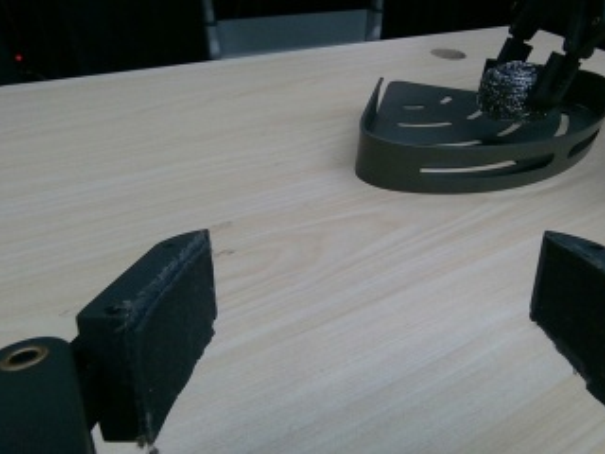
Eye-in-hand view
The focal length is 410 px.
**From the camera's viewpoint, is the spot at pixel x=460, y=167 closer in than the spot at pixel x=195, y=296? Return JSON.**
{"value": false}

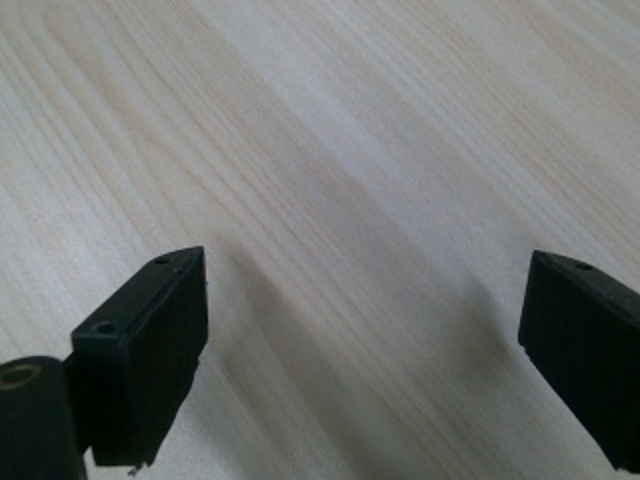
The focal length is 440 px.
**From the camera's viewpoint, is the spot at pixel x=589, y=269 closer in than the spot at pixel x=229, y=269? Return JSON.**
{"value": true}

